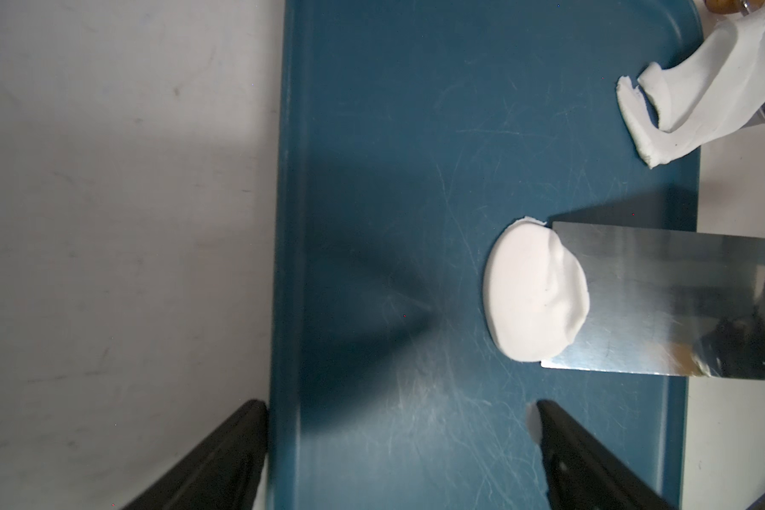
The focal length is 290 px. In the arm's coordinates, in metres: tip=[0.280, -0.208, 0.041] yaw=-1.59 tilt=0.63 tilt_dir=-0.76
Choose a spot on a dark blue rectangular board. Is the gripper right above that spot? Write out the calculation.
Dark blue rectangular board: at (453, 127)
Spot straight below the gripper: (379, 381)
Gap right in the image ≈ 0.034 m
Gap up in the image ≈ 0.100 m
Image right, in the arm's axes = (cos(yaw), sin(yaw)) = (cos(-1.59), sin(-1.59)) = (-0.019, -1.000)
Image up, in the arm's axes = (-sin(yaw), cos(yaw)) = (1.000, -0.019)
Move = gap right × image right + gap up × image up = 0.034 × (-0.019, -1.000) + 0.100 × (1.000, -0.019) = (0.099, -0.036) m
Goal = tip + move = (0.280, -0.208) + (0.099, -0.036) = (0.379, -0.244) m
Distance to move = √(0.099² + (-0.036)²) = 0.105 m
Lined up (within 0.02 m)? 0.105 ≥ 0.02, so no
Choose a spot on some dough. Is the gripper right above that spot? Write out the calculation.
Dough: at (535, 287)
Spot straight below the gripper: (379, 381)
Gap right in the image ≈ 0.080 m
Gap up in the image ≈ 0.031 m
Image right, in the arm's axes = (cos(yaw), sin(yaw)) = (cos(-1.59), sin(-1.59)) = (-0.019, -1.000)
Image up, in the arm's axes = (-sin(yaw), cos(yaw)) = (1.000, -0.019)
Move = gap right × image right + gap up × image up = 0.080 × (-0.019, -1.000) + 0.031 × (1.000, -0.019) = (0.029, -0.081) m
Goal = tip + move = (0.280, -0.208) + (0.029, -0.081) = (0.309, -0.289) m
Distance to move = √(0.029² + (-0.081)²) = 0.086 m
Lined up (within 0.02 m)? 0.086 ≥ 0.02, so no
